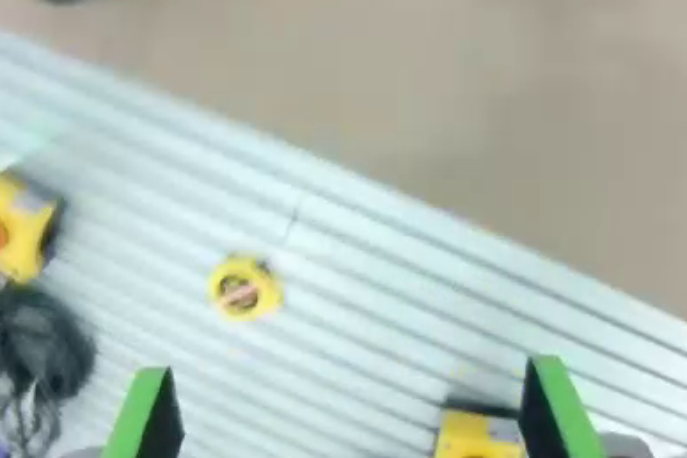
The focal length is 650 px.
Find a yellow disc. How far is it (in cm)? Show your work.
Pixel: (242, 286)
Opposite edges: (219, 264), (268, 313)
Span in the image = √((268 - 219)² + (313 - 264)²) = 69 px
Actual span ≈ 6.1 cm
Depth = focal length × actual span / span in the image = 650 × 6.1 / 69 = 57.5 cm
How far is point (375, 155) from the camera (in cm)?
37.9
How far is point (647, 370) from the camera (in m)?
0.530
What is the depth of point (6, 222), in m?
0.548
